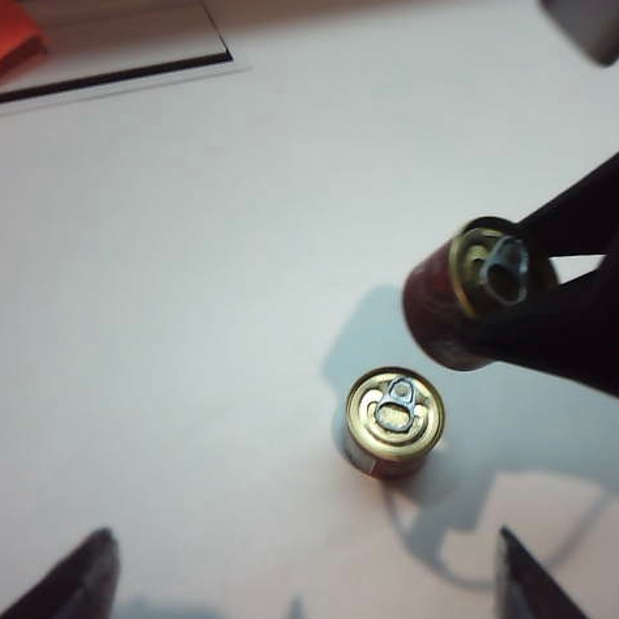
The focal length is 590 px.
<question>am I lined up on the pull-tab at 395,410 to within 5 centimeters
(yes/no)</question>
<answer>no</answer>
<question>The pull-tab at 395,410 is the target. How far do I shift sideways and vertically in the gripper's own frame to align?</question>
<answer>0.025 meters to the right, 0.117 meters down</answer>
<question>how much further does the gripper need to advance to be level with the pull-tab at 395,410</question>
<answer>0.185 meters</answer>
